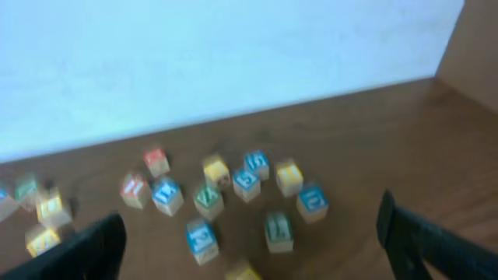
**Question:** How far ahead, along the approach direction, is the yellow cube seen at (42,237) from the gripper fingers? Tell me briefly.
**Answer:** 6.5 inches from the fingertips.

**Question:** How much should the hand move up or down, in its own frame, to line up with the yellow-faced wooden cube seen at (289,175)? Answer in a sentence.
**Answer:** The gripper's vertical error to the yellow-faced wooden cube seen at (289,175), expressed in its own frame, is 5.3 inches down.

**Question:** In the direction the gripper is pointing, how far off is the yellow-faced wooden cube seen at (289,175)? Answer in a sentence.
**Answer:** I'd say 9.9 inches.

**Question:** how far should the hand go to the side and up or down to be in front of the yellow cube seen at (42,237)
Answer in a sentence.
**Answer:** The move is 10.4 inches left and 7.0 inches down.

